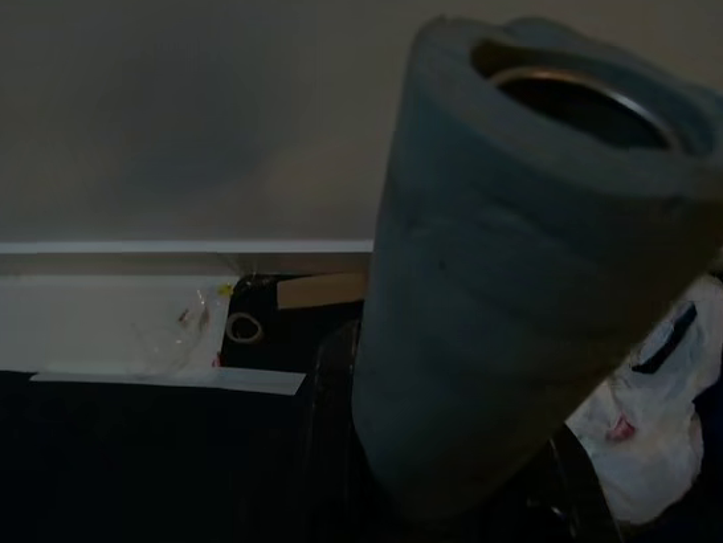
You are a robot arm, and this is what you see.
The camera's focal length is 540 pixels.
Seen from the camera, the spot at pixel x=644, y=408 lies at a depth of 0.446 m.
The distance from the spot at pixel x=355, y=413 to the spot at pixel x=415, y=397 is 0.013 m.
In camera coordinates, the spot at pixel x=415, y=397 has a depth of 0.055 m.
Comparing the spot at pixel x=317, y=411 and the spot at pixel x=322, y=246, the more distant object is the spot at pixel x=322, y=246.
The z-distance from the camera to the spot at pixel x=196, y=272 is 0.698 m.
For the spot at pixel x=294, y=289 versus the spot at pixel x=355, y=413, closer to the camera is the spot at pixel x=355, y=413.
